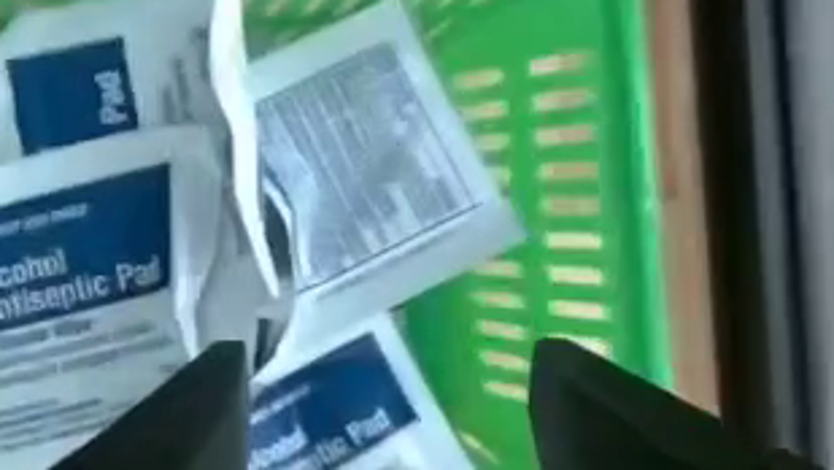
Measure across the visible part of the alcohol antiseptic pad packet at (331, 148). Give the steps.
Physical size ≈ 4.6 cm
Opposite edges: (282, 48), (406, 297)
Apparent size = √((406 - 282)² + (297 - 48)²) = 278 px
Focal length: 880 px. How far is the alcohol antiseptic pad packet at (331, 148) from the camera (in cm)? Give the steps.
Depth = focal length × physical size / apparent size = 880 × 4.6 / 278 = 14.6 cm
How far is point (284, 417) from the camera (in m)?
0.140
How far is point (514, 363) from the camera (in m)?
0.197
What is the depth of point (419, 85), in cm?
15.6
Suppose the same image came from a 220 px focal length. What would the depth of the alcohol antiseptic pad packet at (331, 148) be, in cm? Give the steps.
Depth = focal length × physical size / apparent size = 220 × 4.6 / 278 = 3.6 cm
